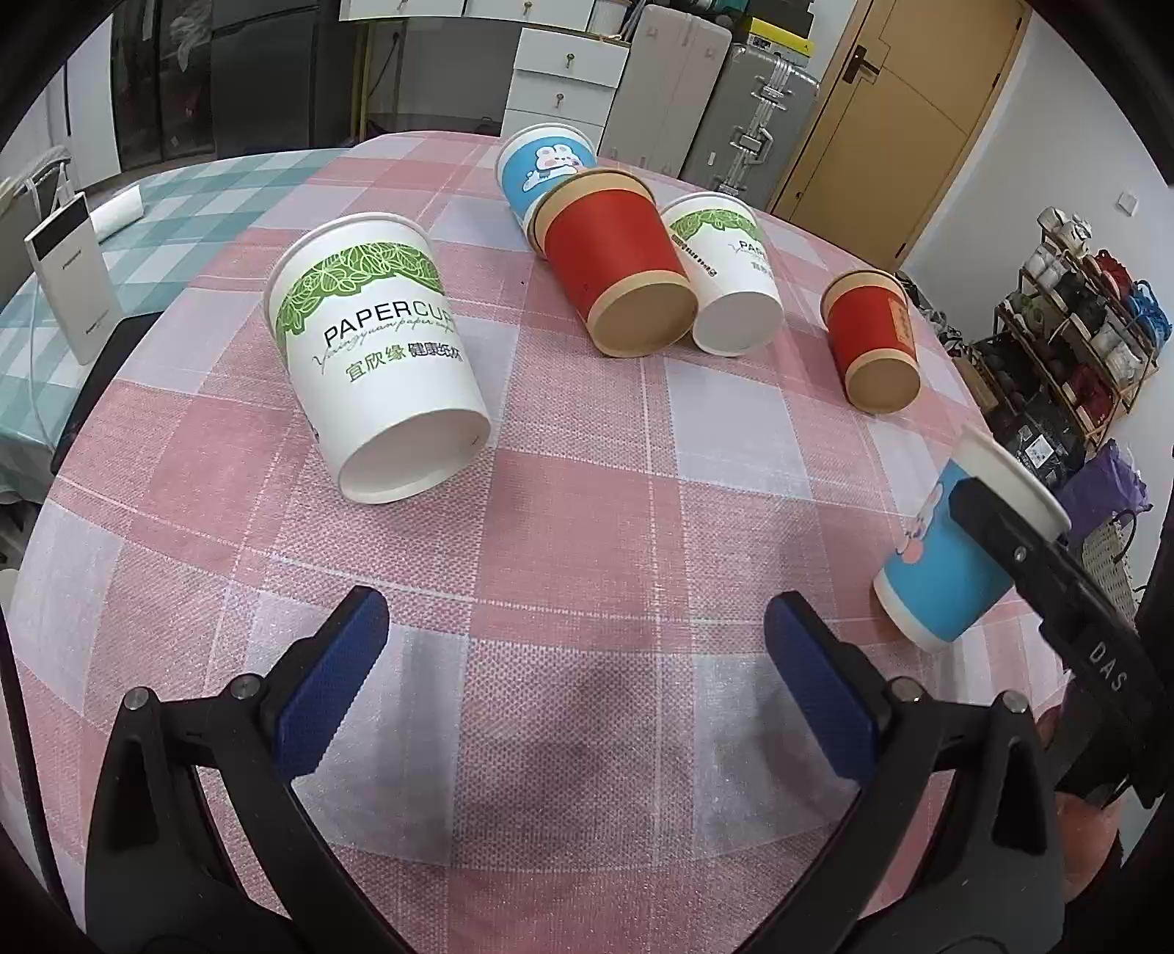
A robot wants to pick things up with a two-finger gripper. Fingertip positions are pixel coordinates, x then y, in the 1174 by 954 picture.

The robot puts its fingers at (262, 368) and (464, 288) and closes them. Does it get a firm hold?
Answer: Yes

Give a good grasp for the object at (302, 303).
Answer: [[260, 393], [479, 326]]

